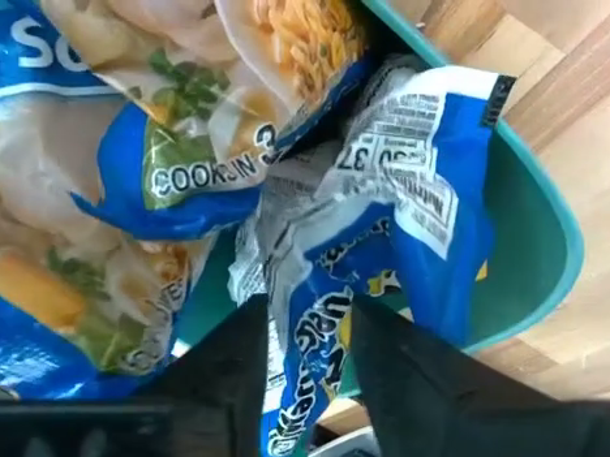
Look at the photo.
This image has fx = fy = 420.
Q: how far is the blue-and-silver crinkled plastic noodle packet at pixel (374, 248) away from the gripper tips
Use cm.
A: Roughly 2.4cm.
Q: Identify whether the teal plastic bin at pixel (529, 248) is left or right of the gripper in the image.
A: Right.
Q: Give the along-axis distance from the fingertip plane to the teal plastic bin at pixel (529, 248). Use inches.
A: Roughly 0.4in.
